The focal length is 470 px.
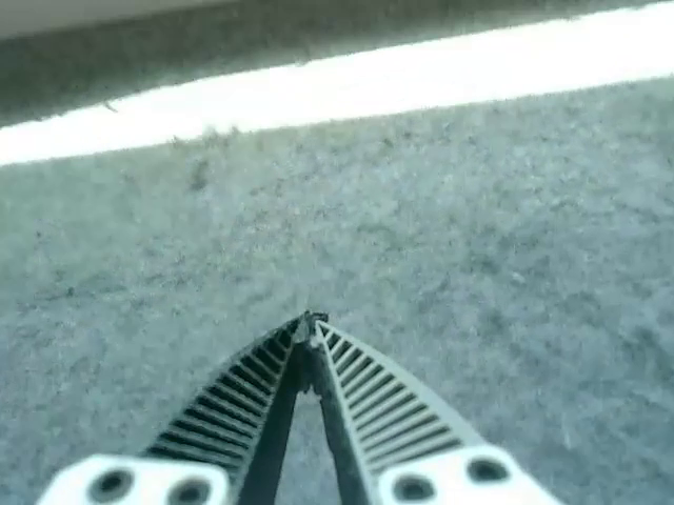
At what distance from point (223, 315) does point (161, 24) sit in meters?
0.293

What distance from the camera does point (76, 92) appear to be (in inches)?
14.34

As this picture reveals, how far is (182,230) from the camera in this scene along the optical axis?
0.273 m

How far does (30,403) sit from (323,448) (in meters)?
0.144

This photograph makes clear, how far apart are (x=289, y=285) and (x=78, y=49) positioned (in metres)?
0.308

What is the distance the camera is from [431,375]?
209 mm

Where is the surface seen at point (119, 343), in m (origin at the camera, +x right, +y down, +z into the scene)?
(-0.109, 0.046, 0.238)

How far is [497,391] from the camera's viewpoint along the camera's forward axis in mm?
202

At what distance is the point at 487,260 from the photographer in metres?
0.238

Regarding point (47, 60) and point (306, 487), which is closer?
point (306, 487)

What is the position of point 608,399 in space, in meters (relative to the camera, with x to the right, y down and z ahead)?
(0.111, 0.061, 0.195)

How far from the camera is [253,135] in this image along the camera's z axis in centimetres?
31.2

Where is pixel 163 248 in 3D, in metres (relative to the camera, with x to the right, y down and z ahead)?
(-0.097, -0.001, 0.267)

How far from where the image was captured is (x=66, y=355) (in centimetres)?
23.8

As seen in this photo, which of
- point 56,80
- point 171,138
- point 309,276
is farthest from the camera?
point 56,80

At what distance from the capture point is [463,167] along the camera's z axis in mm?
274

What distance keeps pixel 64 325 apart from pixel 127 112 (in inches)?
6.60

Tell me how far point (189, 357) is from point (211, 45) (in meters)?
0.261

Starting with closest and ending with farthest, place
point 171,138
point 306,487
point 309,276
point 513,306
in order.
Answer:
1. point 306,487
2. point 513,306
3. point 309,276
4. point 171,138

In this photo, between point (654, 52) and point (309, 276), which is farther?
point (654, 52)

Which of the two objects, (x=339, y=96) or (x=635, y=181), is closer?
(x=635, y=181)

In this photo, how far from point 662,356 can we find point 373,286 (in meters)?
0.128

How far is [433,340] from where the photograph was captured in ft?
0.715
